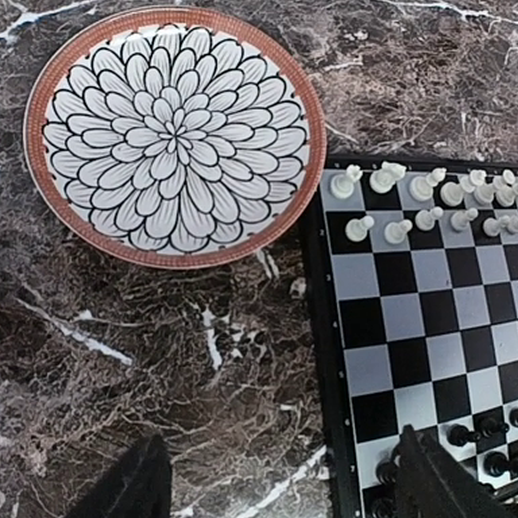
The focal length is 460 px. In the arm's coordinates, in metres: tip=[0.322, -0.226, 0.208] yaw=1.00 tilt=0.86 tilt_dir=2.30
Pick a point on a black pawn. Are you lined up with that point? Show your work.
Black pawn: at (495, 463)
Where the gripper would land if lowered straight down: (191, 419)
Offset right in the picture ≈ 0.212 m
Offset up in the picture ≈ -0.048 m
Picture right, in the arm's axes = (cos(yaw), sin(yaw)) = (cos(1.00), sin(1.00)) = (0.540, 0.841)
Picture up, in the arm's axes = (-sin(yaw), cos(yaw)) = (-0.841, 0.540)
Move = offset right × picture right + offset up × picture up = 0.212 × (0.540, 0.841) + (-0.048) × (-0.841, 0.540) = (0.155, 0.152) m
Target = tip + move = (0.322, -0.226) + (0.155, 0.152) = (0.477, -0.074) m
Distance to move = √(0.155² + 0.152²) = 0.217 m
Lined up (within 0.02 m)? 0.217 ≥ 0.02, so no
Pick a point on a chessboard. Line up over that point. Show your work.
Chessboard: at (448, 328)
Where the gripper would land if lowered straight down: (191, 419)
Offset right in the picture ≈ 0.180 m
Offset up in the picture ≈ 0.057 m
Picture right, in the arm's axes = (cos(yaw), sin(yaw)) = (cos(1.00), sin(1.00)) = (0.540, 0.841)
Picture up, in the arm's axes = (-sin(yaw), cos(yaw)) = (-0.841, 0.540)
Move = offset right × picture right + offset up × picture up = 0.180 × (0.540, 0.841) + 0.057 × (-0.841, 0.540) = (0.049, 0.182) m
Target = tip + move = (0.322, -0.226) + (0.049, 0.182) = (0.371, -0.044) m
Distance to move = √(0.049² + 0.182²) = 0.188 m
Lined up before the move (within 0.02 m)? 0.188 ≥ 0.02, so no
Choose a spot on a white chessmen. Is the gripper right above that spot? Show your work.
White chessmen: at (343, 184)
Where the gripper would land if lowered straight down: (191, 419)
Offset right in the picture ≈ 0.098 m
Offset up in the picture ≈ 0.159 m
Picture right, in the arm's axes = (cos(yaw), sin(yaw)) = (cos(1.00), sin(1.00)) = (0.540, 0.841)
Picture up, in the arm's axes = (-sin(yaw), cos(yaw)) = (-0.841, 0.540)
Move = offset right × picture right + offset up × picture up = 0.098 × (0.540, 0.841) + 0.159 × (-0.841, 0.540) = (-0.081, 0.168) m
Target = tip + move = (0.322, -0.226) + (-0.081, 0.168) = (0.241, -0.058) m
Distance to move = √((-0.081)² + 0.168²) = 0.187 m
Lined up (within 0.02 m)? 0.187 ≥ 0.02, so no
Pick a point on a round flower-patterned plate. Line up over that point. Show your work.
Round flower-patterned plate: at (174, 142)
Where the gripper would land if lowered straight down: (191, 419)
Offset right in the picture ≈ -0.021 m
Offset up in the picture ≈ 0.184 m
Picture right, in the arm's axes = (cos(yaw), sin(yaw)) = (cos(1.00), sin(1.00)) = (0.540, 0.841)
Picture up, in the arm's axes = (-sin(yaw), cos(yaw)) = (-0.841, 0.540)
Move = offset right × picture right + offset up × picture up = -0.021 × (0.540, 0.841) + 0.184 × (-0.841, 0.540) = (-0.166, 0.082) m
Target = tip + move = (0.322, -0.226) + (-0.166, 0.082) = (0.156, -0.144) m
Distance to move = √((-0.166)² + 0.082²) = 0.185 m
Lined up before the move (within 0.02 m)? 0.185 ≥ 0.02, so no
